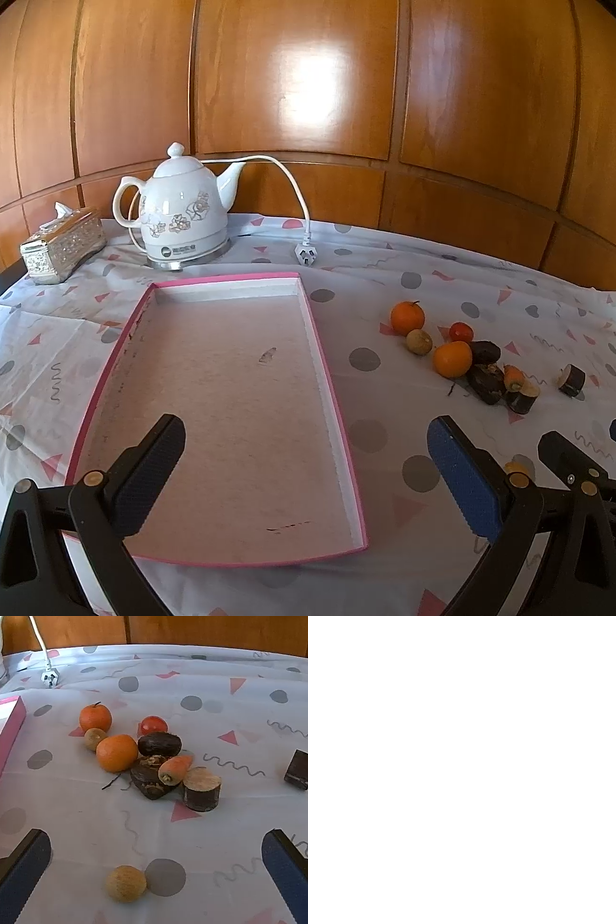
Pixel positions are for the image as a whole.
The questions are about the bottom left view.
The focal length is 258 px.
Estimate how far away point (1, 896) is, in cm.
6.1
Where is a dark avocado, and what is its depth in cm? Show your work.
Location: (159, 745)
Edges: (137, 743), (182, 744)
Apparent size = sqrt((182 - 137)**2 + (744 - 743)**2) = 45 px
Real size ~ 4.3 cm
Distance from the camera = focal length * real size / apparent size = 258 * 4.3 / 45 = 24.7 cm
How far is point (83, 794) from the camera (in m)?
0.229
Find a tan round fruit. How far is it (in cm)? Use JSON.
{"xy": [126, 884], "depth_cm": 14.6}
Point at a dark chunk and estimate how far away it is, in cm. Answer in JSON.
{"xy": [301, 768], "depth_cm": 21.2}
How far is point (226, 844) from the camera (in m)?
0.186
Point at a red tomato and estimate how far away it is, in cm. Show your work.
Location: (154, 725)
Edges: (138, 727), (165, 722)
Apparent size = sqrt((165 - 138)**2 + (727 - 722)**2) = 27 px
Real size ~ 3.1 cm
Distance from the camera = focal length * real size / apparent size = 258 * 3.1 / 27 = 29.6 cm
